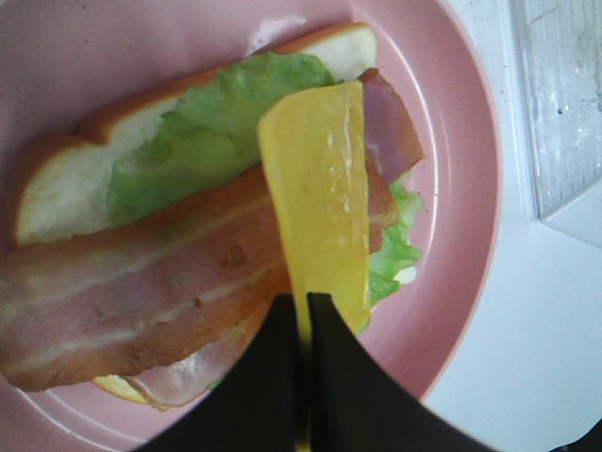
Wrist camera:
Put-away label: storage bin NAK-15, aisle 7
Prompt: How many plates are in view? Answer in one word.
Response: One

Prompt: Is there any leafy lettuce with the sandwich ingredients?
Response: Yes, there is leafy lettuce with them.

Prompt: the depth at the bread slice at column 55, row 188?
Response: 0.123 meters

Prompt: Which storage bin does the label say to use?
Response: Bin NAK-15

Prompt: Find the distance between the surface at column 414, row 52 and the camera.
Response: 0.183 meters

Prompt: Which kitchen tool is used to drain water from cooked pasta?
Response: A colander

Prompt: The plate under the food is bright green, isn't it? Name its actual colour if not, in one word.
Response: Pink

Prompt: From where this photo was taken, how far away is the surface at column 57, row 374?
Response: 0.133 meters

Prompt: What's the distance to the surface at column 254, row 348 from the camera position?
Response: 0.090 meters

